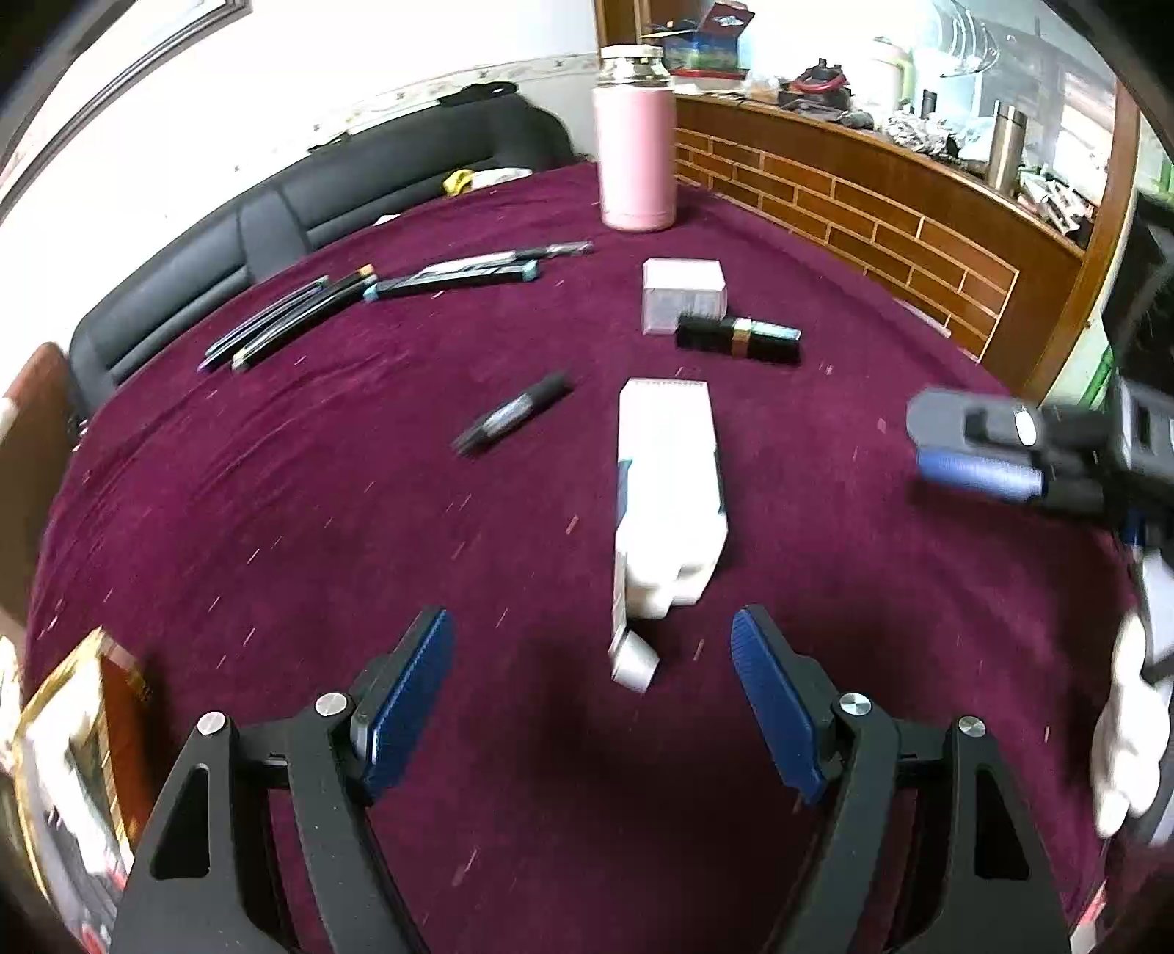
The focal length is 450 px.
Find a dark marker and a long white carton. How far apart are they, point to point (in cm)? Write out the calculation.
Dark marker: pixel (513, 415), depth ≈ 21.7 cm
Long white carton: pixel (668, 483), depth ≈ 15.5 cm
Offset across the image ≈ 7.4 cm
Depth offset = 21.7 - 15.5 = 6.2 cm
Straight-line distance = √(offset across the image² + depth offset²) = √(7.4² + 6.2²) = 9.7 cm
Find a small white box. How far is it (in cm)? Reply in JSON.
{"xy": [682, 292], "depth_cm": 23.7}
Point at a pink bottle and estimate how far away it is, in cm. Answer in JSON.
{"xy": [636, 158], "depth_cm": 30.2}
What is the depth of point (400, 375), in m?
0.26
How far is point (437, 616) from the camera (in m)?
0.10
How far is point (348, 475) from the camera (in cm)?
21.6
